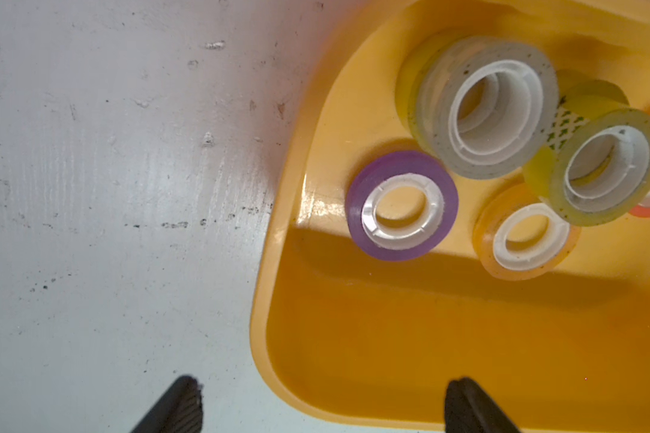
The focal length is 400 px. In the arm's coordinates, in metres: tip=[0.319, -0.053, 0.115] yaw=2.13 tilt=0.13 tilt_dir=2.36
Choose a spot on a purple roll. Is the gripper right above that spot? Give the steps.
Purple roll: at (397, 170)
Going straight down, the gripper lands at: (290, 189)
Gap right in the picture ≈ 0.047 m
Gap up in the picture ≈ 0.012 m
Picture right, in the arm's axes = (cos(yaw), sin(yaw)) = (cos(2.13), sin(2.13)) = (-0.531, 0.848)
Picture up, in the arm's axes = (-sin(yaw), cos(yaw)) = (-0.848, -0.531)
Move = gap right × picture right + gap up × picture up = 0.047 × (-0.531, 0.848) + 0.012 × (-0.848, -0.531) = (-0.035, 0.033) m
New position = tip + move = (0.319, -0.053) + (-0.035, 0.033) = (0.284, -0.020) m
Distance to move = √((-0.035)² + 0.033²) = 0.048 m
Lined up (within 0.02 m)? 0.048 ≥ 0.02, so no
